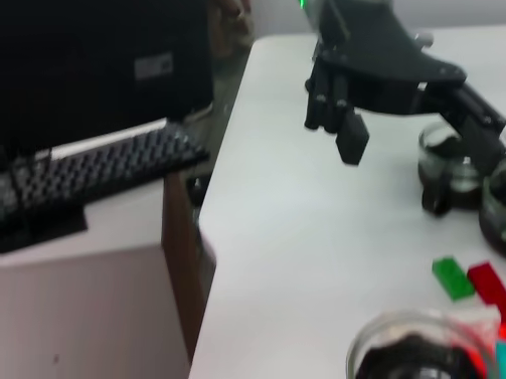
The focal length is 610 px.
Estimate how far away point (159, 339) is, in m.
0.849
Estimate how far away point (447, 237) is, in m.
0.442
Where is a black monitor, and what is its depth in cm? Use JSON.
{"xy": [106, 49], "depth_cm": 74.2}
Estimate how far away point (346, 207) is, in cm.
48.0
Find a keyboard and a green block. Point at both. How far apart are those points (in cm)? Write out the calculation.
Keyboard: pixel (45, 192), depth: about 82.0 cm
Green block: pixel (446, 268), depth: about 40.7 cm
Gap in the image plane: about 45.5 cm
Depth gap = 82.0 - 40.7 = 41.3 cm
Distance = sqrt(gap in the image plane^2 + depth gap^2) = sqrt(45.5^2 + 41.3^2) = 61.4 cm
